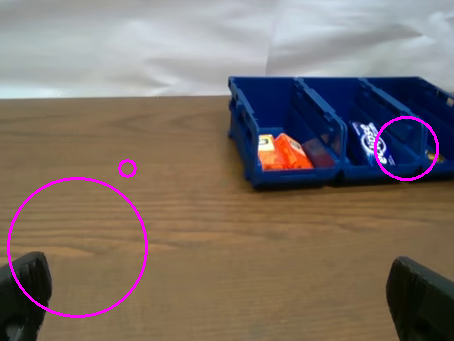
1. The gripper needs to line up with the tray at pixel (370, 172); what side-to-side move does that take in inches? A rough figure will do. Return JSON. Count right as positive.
{"right_in": 6}
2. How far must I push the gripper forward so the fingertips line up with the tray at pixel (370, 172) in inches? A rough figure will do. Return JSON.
{"result_in": 11}
